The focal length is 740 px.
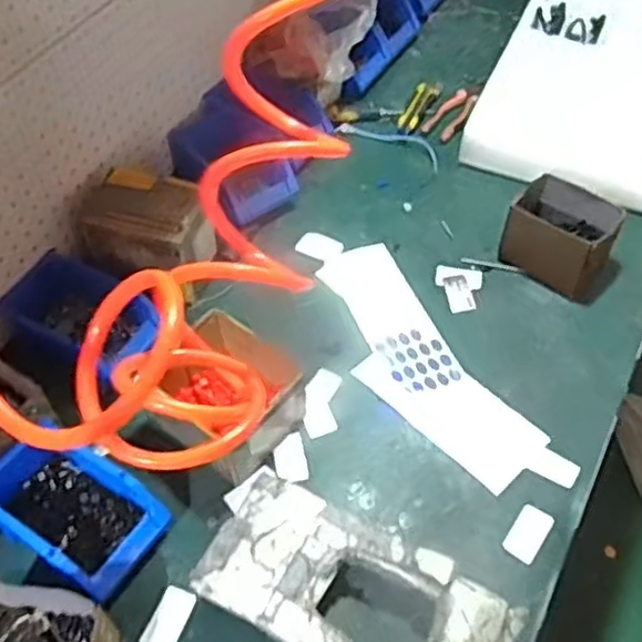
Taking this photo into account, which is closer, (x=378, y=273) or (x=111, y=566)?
(x=111, y=566)

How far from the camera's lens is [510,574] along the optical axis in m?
0.81

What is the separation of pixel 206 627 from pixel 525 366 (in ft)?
1.70

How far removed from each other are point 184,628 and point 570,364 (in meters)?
0.59

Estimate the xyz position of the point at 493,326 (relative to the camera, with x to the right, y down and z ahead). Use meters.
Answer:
(0.242, 0.008, 1.032)

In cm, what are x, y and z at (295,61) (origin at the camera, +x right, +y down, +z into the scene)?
(-3.9, -40.1, 116.8)

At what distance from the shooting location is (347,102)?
131.4 cm

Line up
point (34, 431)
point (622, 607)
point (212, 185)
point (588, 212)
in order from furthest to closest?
point (622, 607) > point (588, 212) > point (212, 185) > point (34, 431)

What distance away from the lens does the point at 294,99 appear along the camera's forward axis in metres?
1.20

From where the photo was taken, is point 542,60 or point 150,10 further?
point 542,60

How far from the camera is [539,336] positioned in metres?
1.02

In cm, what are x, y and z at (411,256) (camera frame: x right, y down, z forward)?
(13.6, -9.5, 110.7)

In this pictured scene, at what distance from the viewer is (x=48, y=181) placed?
0.97m

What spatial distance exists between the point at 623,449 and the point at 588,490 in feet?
2.91

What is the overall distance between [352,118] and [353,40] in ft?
0.51

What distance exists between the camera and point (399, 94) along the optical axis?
4.660 ft

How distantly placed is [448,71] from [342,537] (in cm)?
101.5

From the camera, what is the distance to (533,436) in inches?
36.25

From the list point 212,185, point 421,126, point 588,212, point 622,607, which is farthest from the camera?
point 622,607

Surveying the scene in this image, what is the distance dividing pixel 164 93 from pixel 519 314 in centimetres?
60.4

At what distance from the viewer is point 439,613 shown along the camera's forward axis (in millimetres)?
734

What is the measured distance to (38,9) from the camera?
2.804 feet

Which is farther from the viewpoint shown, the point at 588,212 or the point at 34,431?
the point at 588,212
